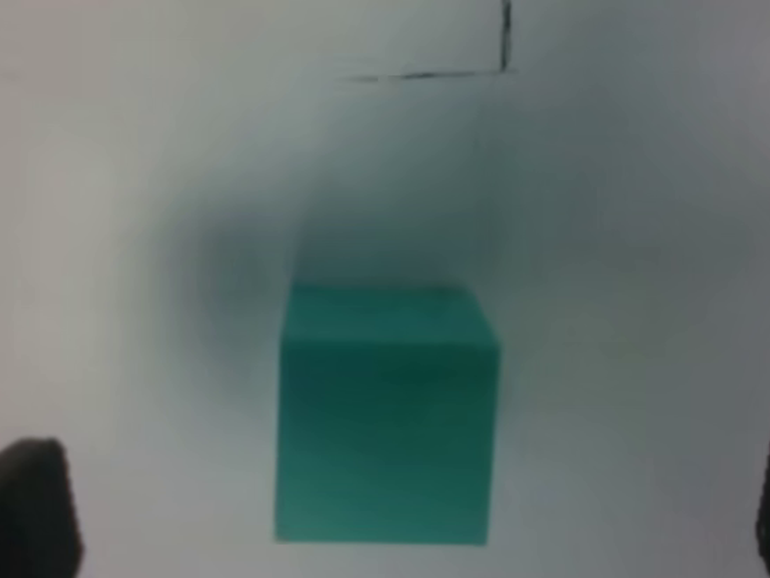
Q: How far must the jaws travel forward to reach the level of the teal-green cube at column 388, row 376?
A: Approximately 27 mm.
